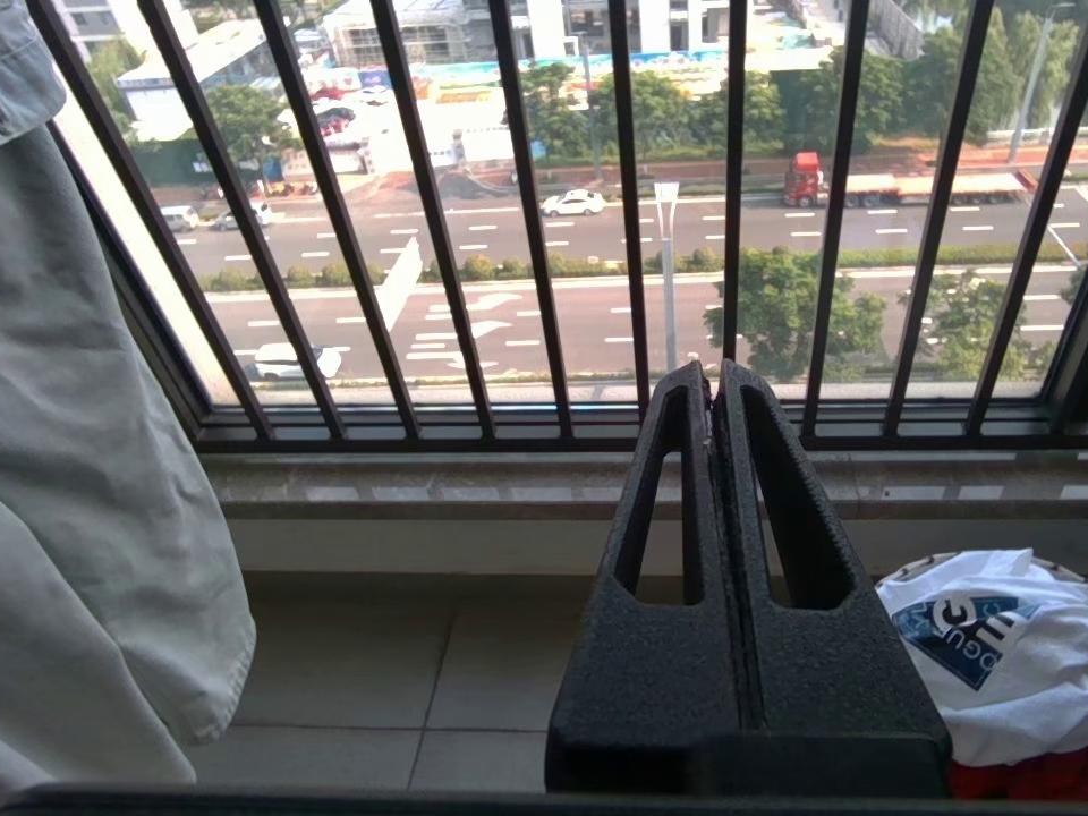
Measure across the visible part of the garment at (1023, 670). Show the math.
Physical size ≈ 23.8 cm
Edges: (969, 552), (1060, 751)
Size in pixels = √((1060 - 969)² + (751 - 552)²) = 219 px
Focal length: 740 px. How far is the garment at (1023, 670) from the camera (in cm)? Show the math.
Depth = focal length · physical size / size in pixels = 740 · 23.8 / 219 = 80.4 cm
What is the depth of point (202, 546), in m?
0.735
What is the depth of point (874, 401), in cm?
117.5
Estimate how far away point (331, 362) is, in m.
1.166
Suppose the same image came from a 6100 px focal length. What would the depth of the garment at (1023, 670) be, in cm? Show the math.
Depth = focal length · physical size / size in pixels = 6100 · 23.8 / 219 = 662.9 cm
